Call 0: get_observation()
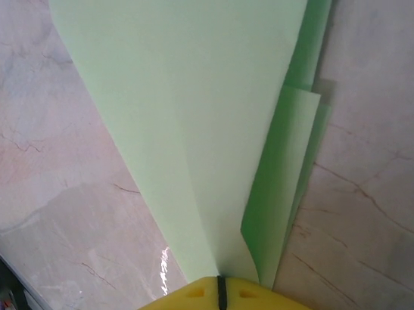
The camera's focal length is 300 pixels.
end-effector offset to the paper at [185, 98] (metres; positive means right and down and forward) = (-0.01, -0.06, 0.01)
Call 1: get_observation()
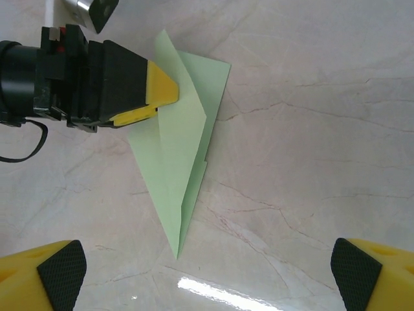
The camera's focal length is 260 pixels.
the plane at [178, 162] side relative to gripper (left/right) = left
